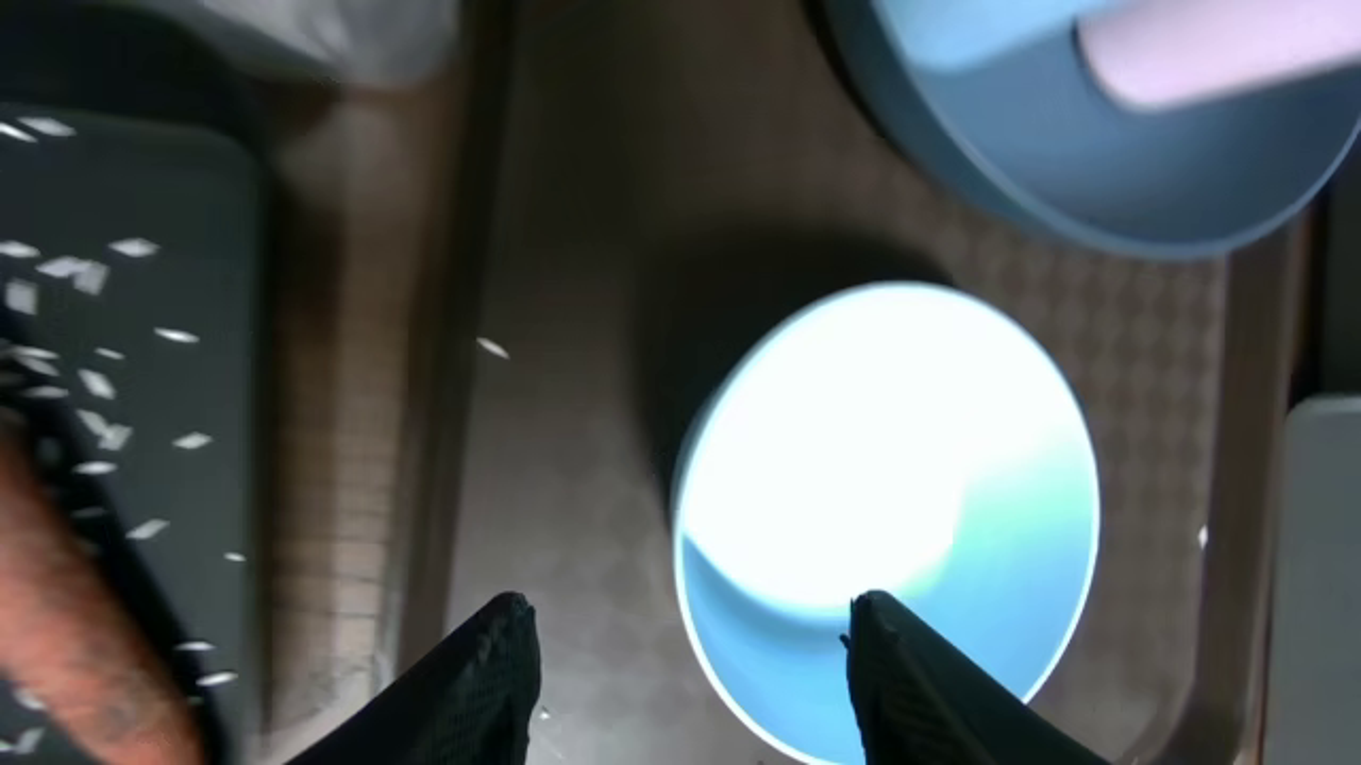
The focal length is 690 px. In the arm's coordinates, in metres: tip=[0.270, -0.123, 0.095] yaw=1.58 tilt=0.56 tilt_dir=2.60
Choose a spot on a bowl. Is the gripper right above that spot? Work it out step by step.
Bowl: at (885, 468)
Going straight down, the gripper lands at: (568, 511)
Offset right in the picture: about 0.097 m
Offset up in the picture: about 0.010 m
Picture right, in the arm's axes = (cos(yaw), sin(yaw)) = (cos(1.58), sin(1.58)) = (-0.009, 1.000)
Picture up, in the arm's axes = (-sin(yaw), cos(yaw)) = (-1.000, -0.009)
Move = offset right * picture right + offset up * picture up = 0.097 * (-0.009, 1.000) + 0.010 * (-1.000, -0.009) = (-0.011, 0.097) m
New position = tip + move = (0.270, -0.123) + (-0.011, 0.097) = (0.259, -0.026) m
Length of the move = sqrt((-0.011)^2 + 0.097^2) = 0.098 m
Lined up (within 0.02 m)? 0.098 >= 0.02, so no
